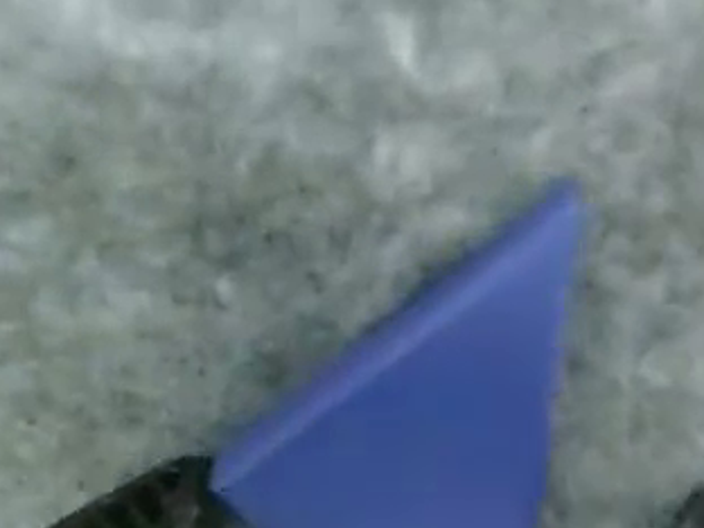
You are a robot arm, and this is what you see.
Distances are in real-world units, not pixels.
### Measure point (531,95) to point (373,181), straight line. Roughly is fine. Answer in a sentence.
The distance from point (531,95) to point (373,181) is 2 cm.

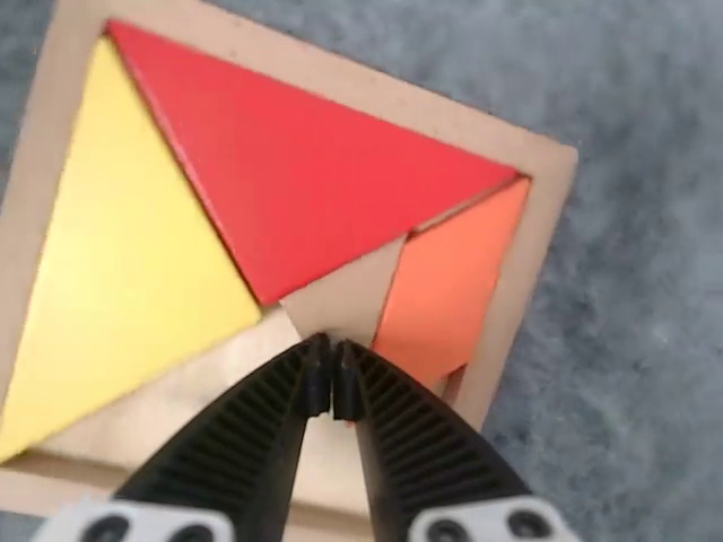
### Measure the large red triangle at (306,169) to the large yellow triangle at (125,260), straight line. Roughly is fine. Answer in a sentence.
The distance from the large red triangle at (306,169) to the large yellow triangle at (125,260) is 5 cm.

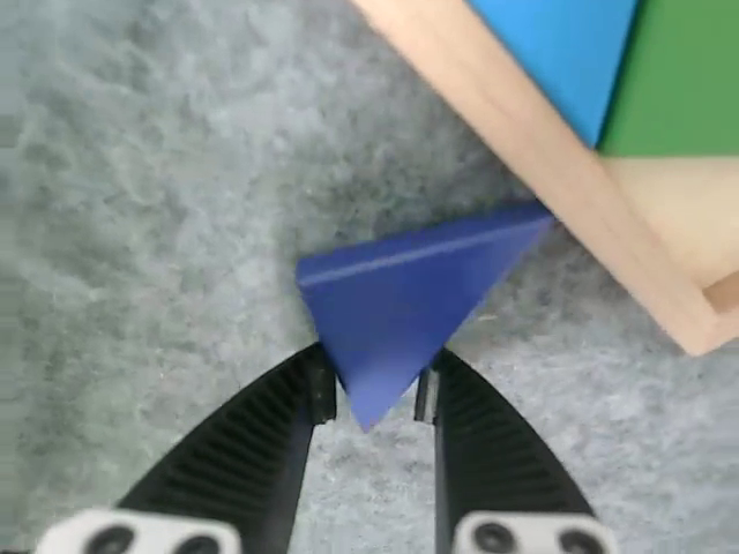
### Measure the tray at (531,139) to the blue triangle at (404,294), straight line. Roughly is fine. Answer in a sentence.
The distance from the tray at (531,139) to the blue triangle at (404,294) is 4 cm.

